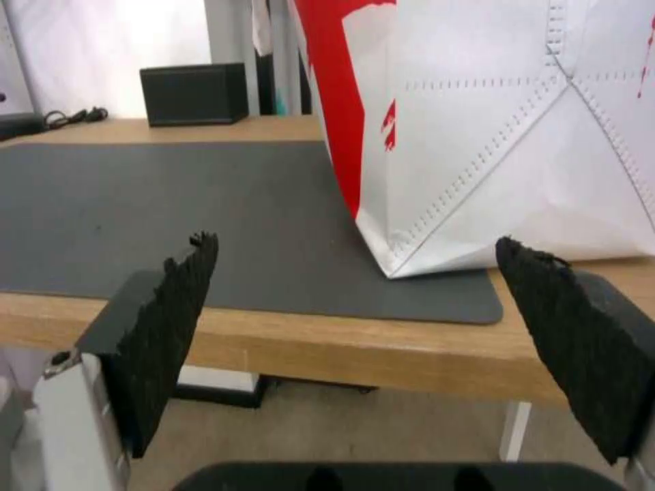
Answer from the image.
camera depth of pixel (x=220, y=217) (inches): 14.2
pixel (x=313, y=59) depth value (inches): 9.6
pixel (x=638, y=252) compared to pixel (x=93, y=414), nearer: pixel (x=93, y=414)
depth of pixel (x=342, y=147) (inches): 9.6
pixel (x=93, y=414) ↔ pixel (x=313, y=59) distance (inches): 8.8
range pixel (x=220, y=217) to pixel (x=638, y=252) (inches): 14.6
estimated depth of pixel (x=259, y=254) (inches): 11.8
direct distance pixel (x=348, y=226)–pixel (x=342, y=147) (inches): 3.9
